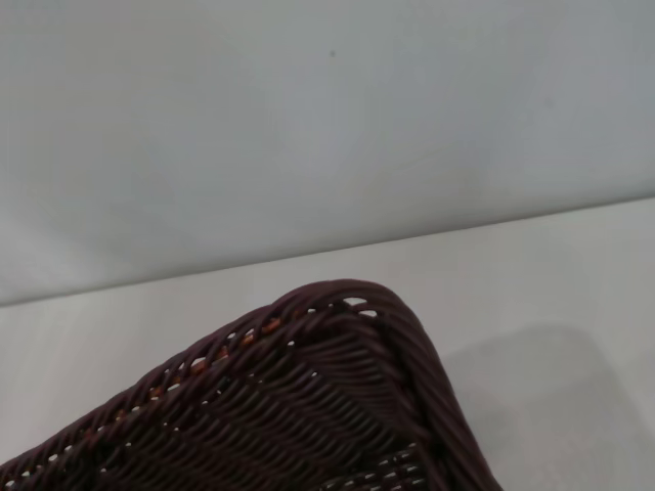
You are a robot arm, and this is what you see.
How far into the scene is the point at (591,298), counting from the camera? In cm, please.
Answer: The depth is 36.6 centimetres.
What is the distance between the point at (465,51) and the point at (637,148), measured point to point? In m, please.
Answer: Around 0.128 metres.
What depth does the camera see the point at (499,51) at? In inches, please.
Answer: Looks like 12.7 inches.
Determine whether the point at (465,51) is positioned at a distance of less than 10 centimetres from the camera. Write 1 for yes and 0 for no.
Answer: 0
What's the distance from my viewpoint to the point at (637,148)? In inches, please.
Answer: That's 14.6 inches.
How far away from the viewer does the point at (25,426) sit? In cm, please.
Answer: Around 51.2 centimetres.
